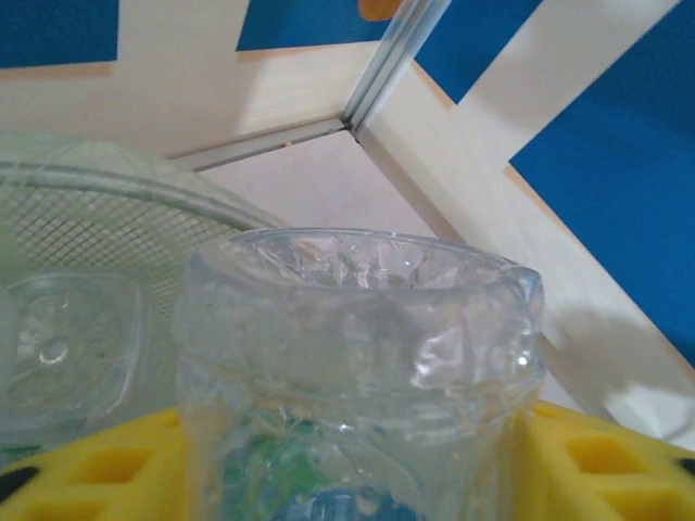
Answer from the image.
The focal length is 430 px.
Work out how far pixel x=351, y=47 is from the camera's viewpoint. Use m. 0.58 metres.
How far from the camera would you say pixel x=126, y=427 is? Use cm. 8 centimetres.
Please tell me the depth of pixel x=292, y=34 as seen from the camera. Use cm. 48 centimetres.
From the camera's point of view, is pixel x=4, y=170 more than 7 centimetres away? Yes.
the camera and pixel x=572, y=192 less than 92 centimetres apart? Yes.
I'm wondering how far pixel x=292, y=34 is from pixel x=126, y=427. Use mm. 496 millimetres.
